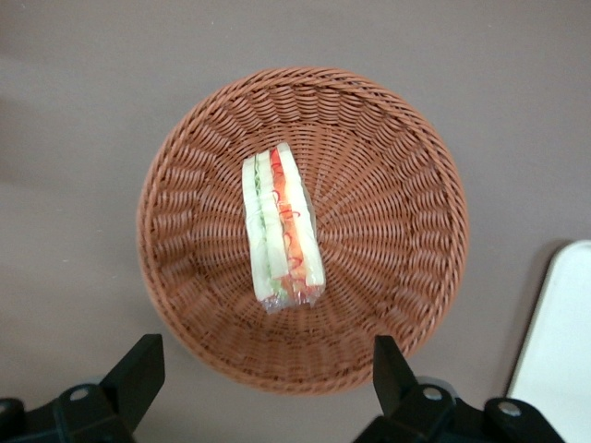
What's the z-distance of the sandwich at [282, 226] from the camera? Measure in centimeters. 27.5 centimeters.
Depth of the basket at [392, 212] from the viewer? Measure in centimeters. 35.5 centimeters.
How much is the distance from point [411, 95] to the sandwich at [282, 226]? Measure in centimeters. 20.2 centimeters.
